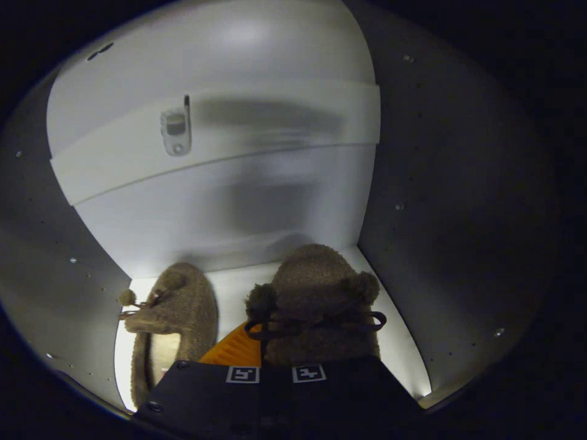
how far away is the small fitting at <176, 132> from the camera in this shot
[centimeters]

Approximately 12.3 centimeters.

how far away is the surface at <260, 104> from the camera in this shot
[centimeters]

Approximately 12.6 centimeters.

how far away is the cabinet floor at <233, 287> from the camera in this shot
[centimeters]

Approximately 22.5 centimeters.

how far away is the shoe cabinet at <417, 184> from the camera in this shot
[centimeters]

Approximately 13.4 centimeters.

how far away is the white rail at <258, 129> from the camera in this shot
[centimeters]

Approximately 14.0 centimeters.

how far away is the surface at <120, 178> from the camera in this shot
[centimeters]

Approximately 12.8 centimeters.

